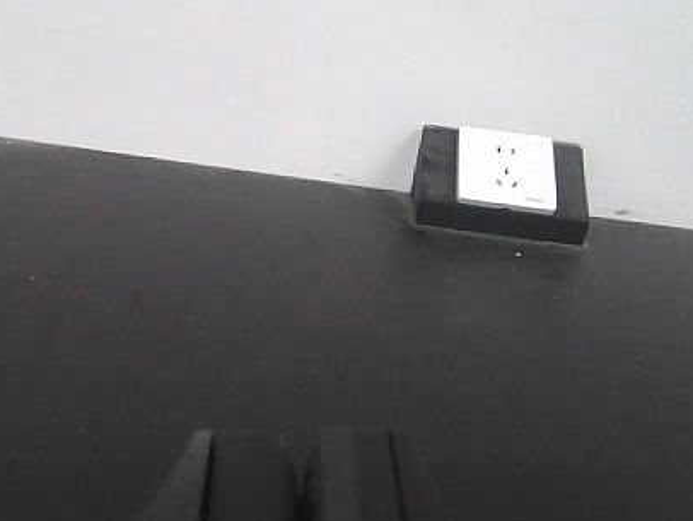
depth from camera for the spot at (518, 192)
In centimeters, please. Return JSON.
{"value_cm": 73.5}
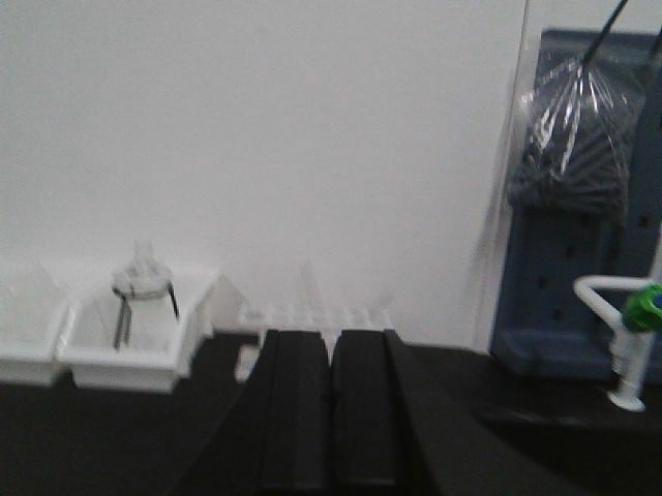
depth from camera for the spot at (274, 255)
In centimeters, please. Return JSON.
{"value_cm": 88.6}
